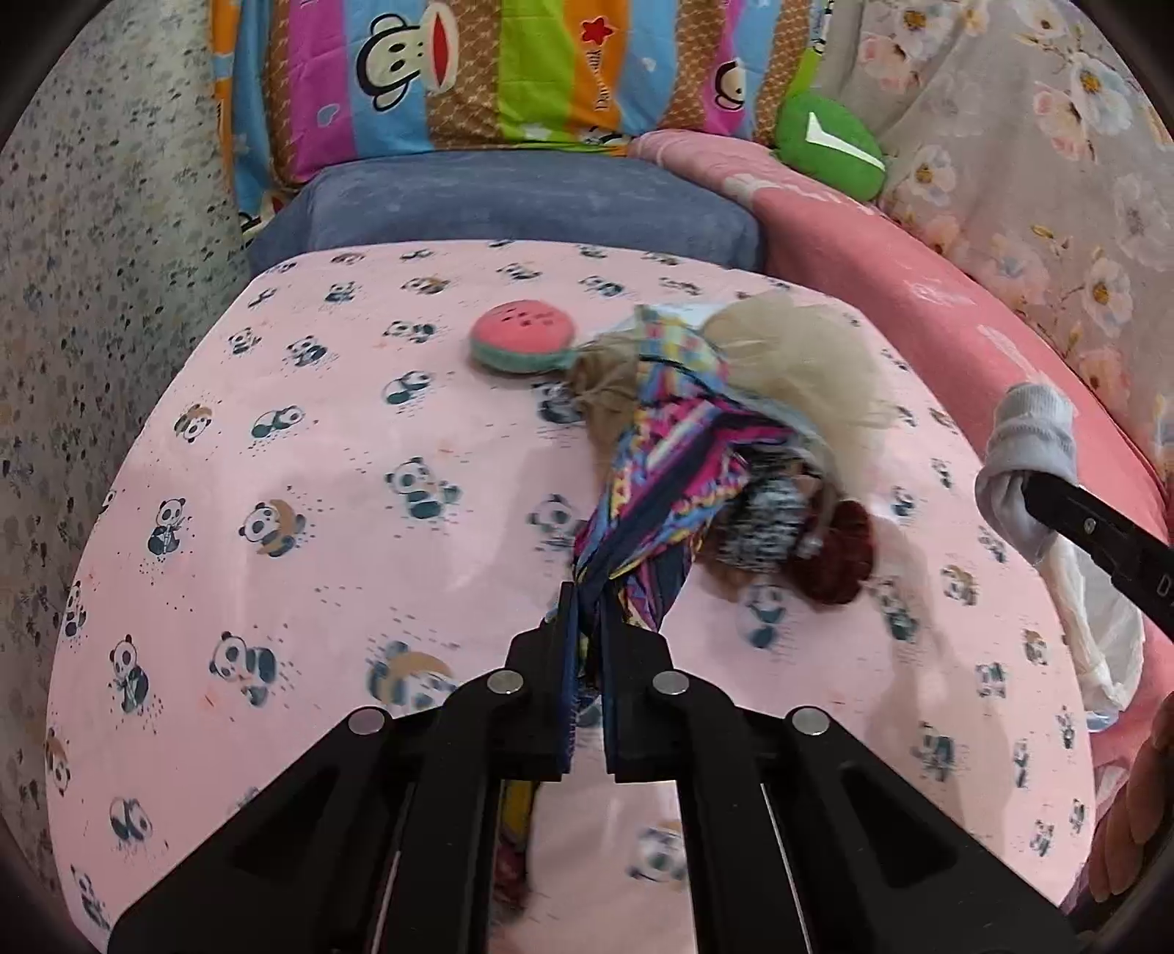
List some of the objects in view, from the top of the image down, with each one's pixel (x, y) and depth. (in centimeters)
1. green round pillow: [817, 136], 85.1 cm
2. blue cushion: [571, 197], 53.4 cm
3. watermelon plush toy: [527, 336], 23.0 cm
4. pink sofa cover: [966, 346], 41.1 cm
5. beige tulle fabric: [806, 359], 20.6 cm
6. brown scrunchie: [837, 574], 17.8 cm

